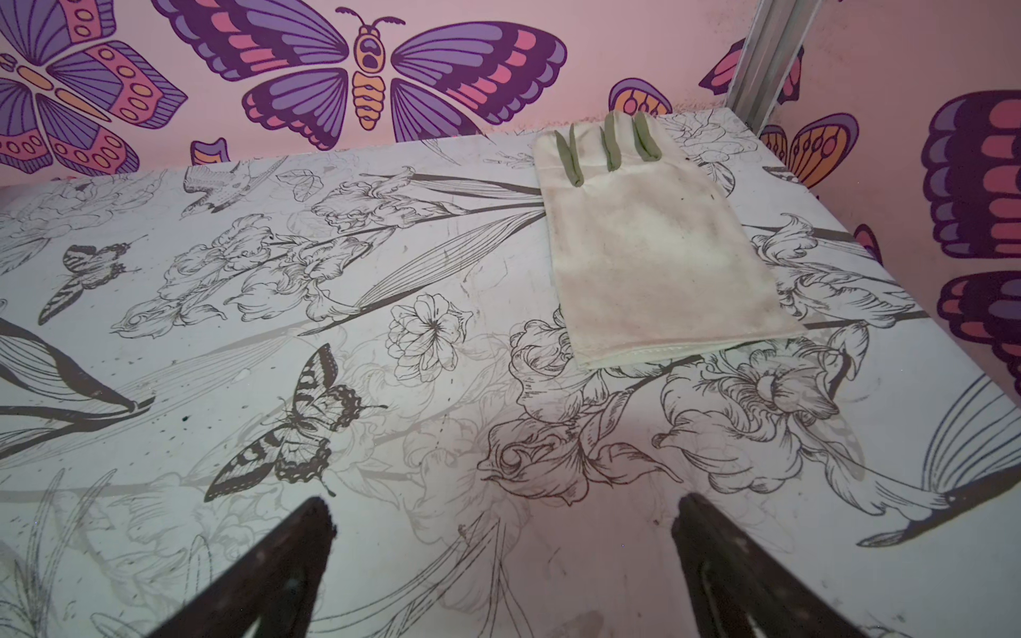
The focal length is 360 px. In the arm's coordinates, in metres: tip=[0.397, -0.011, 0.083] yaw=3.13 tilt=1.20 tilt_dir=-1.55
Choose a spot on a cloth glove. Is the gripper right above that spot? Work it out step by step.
Cloth glove: pixel (664, 282)
Where the gripper would land: (519, 571)
Gap right in the picture ≈ 0.097 m
Gap up in the picture ≈ 0.143 m
Picture right, in the arm's axes = (cos(yaw), sin(yaw)) = (cos(3.13), sin(3.13)) = (-1.000, 0.012)
Picture up, in the arm's axes = (-sin(yaw), cos(yaw)) = (-0.012, -1.000)
Move = gap right × picture right + gap up × picture up = 0.097 × (-1.000, 0.012) + 0.143 × (-0.012, -1.000) = (-0.099, -0.142) m
Goal = tip + move = (0.397, -0.011) + (-0.099, -0.142) = (0.298, -0.153) m
Length of the move = √((-0.099)² + (-0.142)²) = 0.173 m
Lined up (within 0.02 m)? 0.173 ≥ 0.02, so no
